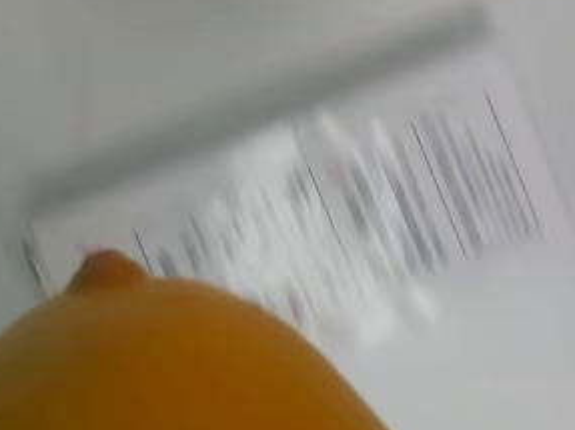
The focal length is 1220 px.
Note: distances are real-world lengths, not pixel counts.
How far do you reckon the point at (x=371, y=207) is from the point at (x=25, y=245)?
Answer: Best guess: 10.9cm.
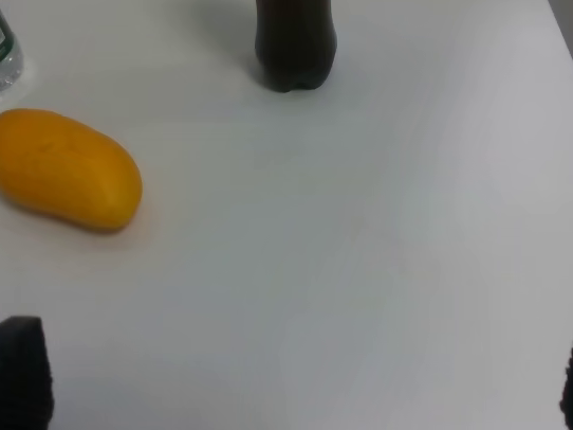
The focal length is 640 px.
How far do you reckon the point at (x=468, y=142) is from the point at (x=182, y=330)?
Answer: Best guess: 24.6cm.
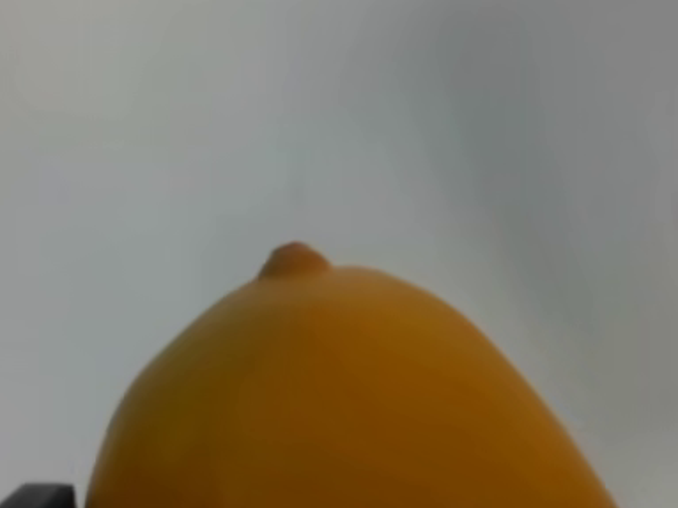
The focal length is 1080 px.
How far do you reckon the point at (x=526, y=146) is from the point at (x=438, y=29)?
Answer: Best guess: 3.8cm.
